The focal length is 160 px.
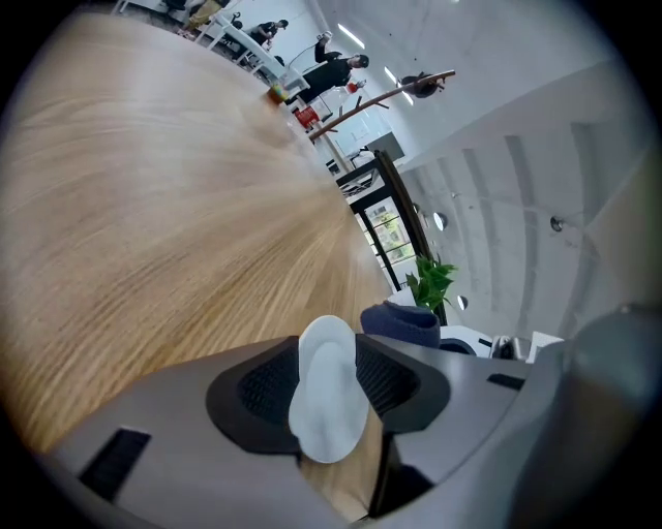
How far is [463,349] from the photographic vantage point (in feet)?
0.391

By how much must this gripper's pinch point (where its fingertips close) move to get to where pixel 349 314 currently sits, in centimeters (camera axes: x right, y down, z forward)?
(2.3, 3.1, 13.4)

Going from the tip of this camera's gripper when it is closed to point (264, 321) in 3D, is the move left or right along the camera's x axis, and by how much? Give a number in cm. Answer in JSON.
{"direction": "left", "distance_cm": 5.9}

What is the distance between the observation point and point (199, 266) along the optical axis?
8.4 cm

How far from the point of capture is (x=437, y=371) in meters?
0.046

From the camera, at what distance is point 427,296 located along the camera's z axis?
486mm

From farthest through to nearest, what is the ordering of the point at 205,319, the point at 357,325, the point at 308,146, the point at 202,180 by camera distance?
1. the point at 308,146
2. the point at 357,325
3. the point at 202,180
4. the point at 205,319

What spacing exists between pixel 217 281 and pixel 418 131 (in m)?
5.621

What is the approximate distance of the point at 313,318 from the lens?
167mm

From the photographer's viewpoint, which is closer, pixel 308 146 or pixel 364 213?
pixel 308 146

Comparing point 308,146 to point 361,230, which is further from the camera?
point 361,230

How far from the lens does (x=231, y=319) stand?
3.58 inches

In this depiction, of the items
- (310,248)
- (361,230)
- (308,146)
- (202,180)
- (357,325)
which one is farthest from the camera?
(361,230)

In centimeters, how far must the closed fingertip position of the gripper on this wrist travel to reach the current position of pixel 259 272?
8.4

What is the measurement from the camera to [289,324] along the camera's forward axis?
0.439 feet

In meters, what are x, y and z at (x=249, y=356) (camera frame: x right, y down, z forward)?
(-0.039, 0.046, 0.065)

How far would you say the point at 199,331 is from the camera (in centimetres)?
7.0

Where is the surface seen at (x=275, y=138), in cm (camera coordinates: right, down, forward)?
(-10.6, -24.4, 25.2)

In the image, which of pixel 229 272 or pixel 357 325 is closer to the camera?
pixel 229 272

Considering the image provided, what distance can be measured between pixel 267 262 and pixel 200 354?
91 mm

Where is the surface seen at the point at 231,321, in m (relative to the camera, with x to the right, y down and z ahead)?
(-0.065, 0.040, 0.090)

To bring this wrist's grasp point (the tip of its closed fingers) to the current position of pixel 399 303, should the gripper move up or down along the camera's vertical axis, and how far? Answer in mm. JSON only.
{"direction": "down", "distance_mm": 93}

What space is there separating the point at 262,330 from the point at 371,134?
17.976ft

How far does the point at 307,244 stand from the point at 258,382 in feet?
0.581

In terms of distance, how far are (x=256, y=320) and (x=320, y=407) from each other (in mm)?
105

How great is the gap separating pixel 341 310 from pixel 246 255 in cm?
15.9

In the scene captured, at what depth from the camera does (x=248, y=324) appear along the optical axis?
10.1 cm
